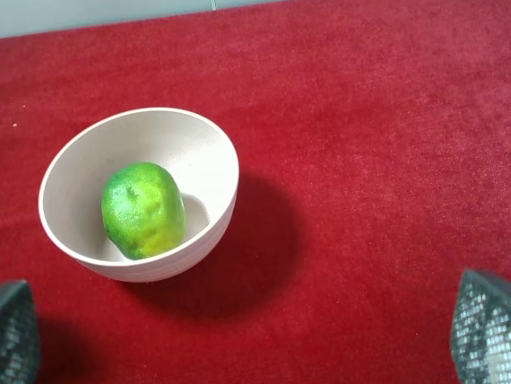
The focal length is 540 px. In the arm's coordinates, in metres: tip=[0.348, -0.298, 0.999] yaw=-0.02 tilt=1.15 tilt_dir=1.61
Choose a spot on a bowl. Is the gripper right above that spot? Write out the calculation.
Bowl: at (206, 139)
Spot straight below the gripper: below the image
Offset right in the image ≈ -0.032 m
Offset up in the image ≈ 0.263 m
Image right, in the arm's axes = (cos(yaw), sin(yaw)) = (cos(-0.02), sin(-0.02)) = (1.000, -0.020)
Image up, in the arm's axes = (-sin(yaw), cos(yaw)) = (0.020, 1.000)
Move = offset right × image right + offset up × image up = -0.032 × (1.000, -0.020) + 0.263 × (0.020, 1.000) = (-0.027, 0.264) m
Target = tip + move = (0.348, -0.298) + (-0.027, 0.264) = (0.321, -0.034) m
Distance to move = √((-0.027)² + 0.264²) = 0.265 m
Lined up (within 0.02 m)? 0.265 ≥ 0.02, so no
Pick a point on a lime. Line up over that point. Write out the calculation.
Lime: at (142, 210)
Spot straight below the gripper: below the image
Offset right in the image ≈ -0.080 m
Offset up in the image ≈ 0.196 m
Image right, in the arm's axes = (cos(yaw), sin(yaw)) = (cos(-0.02), sin(-0.02)) = (1.000, -0.020)
Image up, in the arm's axes = (-sin(yaw), cos(yaw)) = (0.020, 1.000)
Move = offset right × image right + offset up × image up = -0.080 × (1.000, -0.020) + 0.196 × (0.020, 1.000) = (-0.076, 0.198) m
Target = tip + move = (0.348, -0.298) + (-0.076, 0.198) = (0.272, -0.100) m
Distance to move = √((-0.076)² + 0.198²) = 0.212 m
Lined up before the move (within 0.02 m)? 0.212 ≥ 0.02, so no
